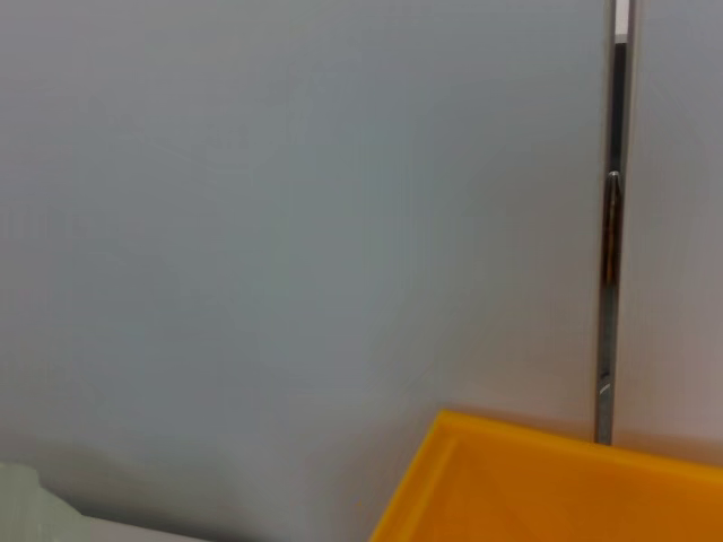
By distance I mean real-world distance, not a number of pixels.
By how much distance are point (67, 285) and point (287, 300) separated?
0.124m

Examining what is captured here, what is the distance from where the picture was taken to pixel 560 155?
0.227 metres

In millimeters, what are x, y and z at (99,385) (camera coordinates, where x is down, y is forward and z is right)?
(62, 376, -147)

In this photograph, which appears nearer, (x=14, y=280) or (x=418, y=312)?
(x=418, y=312)

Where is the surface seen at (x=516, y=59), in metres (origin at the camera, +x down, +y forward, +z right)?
(-0.068, 0.218, 0.047)

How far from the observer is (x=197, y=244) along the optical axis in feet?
1.001

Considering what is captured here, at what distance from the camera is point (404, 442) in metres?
0.317

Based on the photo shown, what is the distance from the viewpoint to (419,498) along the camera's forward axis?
25.3cm

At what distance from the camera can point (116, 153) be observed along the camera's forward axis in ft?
0.967

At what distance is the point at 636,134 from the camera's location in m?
0.218

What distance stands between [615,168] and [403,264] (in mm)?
86

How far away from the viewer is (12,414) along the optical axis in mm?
420

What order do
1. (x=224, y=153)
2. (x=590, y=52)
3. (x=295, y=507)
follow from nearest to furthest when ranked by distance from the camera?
(x=590, y=52) → (x=224, y=153) → (x=295, y=507)

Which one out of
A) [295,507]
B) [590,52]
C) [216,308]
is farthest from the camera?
[295,507]

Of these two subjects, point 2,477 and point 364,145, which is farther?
point 2,477

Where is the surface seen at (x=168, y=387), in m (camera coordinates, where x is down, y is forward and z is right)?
(0.060, 0.358, -0.104)

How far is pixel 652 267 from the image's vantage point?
9.36 inches

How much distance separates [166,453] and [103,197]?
155mm

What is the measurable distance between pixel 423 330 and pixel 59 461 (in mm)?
274

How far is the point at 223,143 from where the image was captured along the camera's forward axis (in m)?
0.274

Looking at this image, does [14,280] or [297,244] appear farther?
[14,280]

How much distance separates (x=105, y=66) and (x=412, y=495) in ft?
0.674
